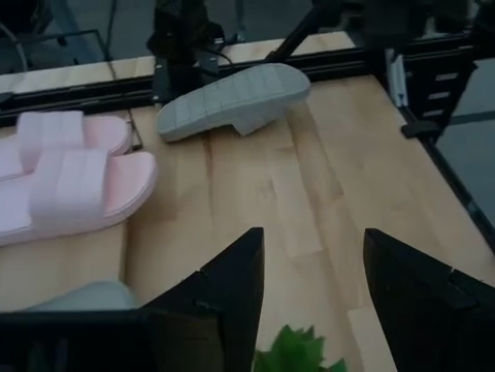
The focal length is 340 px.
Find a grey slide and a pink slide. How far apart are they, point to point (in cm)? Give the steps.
Grey slide: at (244, 99), depth ≈ 51.1 cm
Pink slide: at (87, 189), depth ≈ 37.0 cm
Difference across the image ≈ 21.0 cm
Depth difference = 51.1 − 37.0 = 14.1 cm
Total distance = √(difference across the image² + depth difference²) = √(21.0² + 14.1²) = 25.3 cm
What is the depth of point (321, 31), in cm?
76.4
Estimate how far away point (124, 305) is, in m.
0.304
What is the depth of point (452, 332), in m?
0.060
